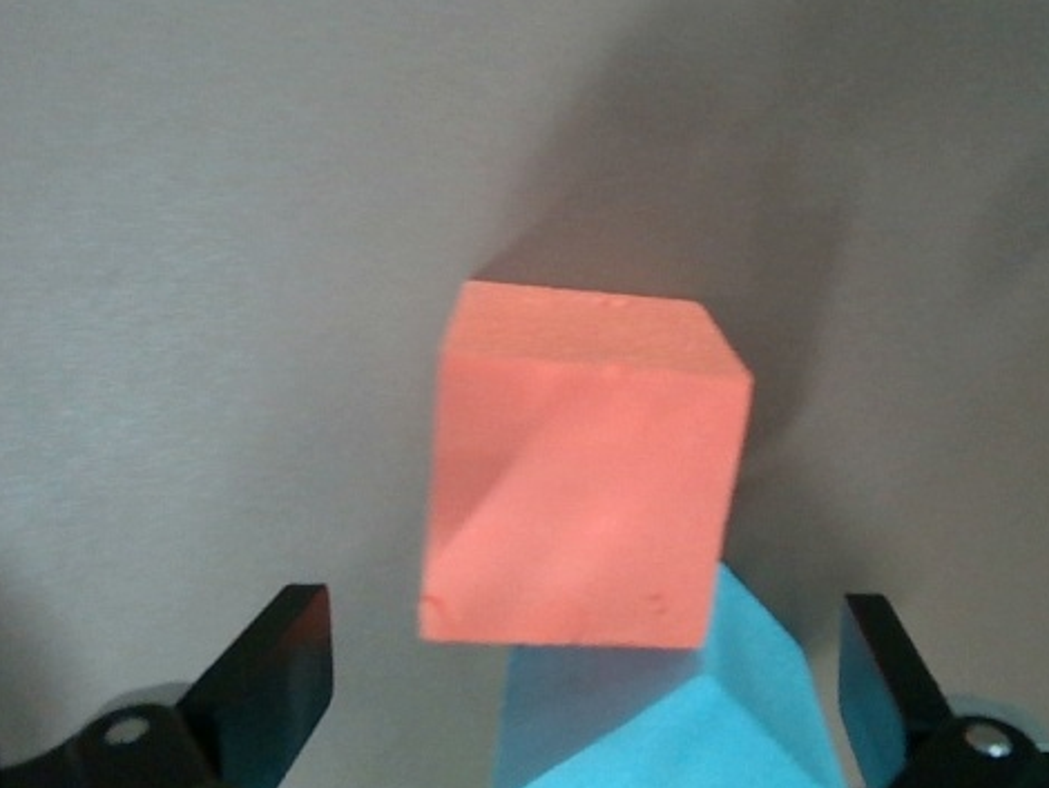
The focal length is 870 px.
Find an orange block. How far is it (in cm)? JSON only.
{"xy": [592, 409], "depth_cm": 16.6}
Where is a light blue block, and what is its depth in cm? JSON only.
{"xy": [621, 740], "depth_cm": 18.6}
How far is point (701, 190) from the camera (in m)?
0.21
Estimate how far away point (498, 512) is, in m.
0.17
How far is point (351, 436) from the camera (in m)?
0.22
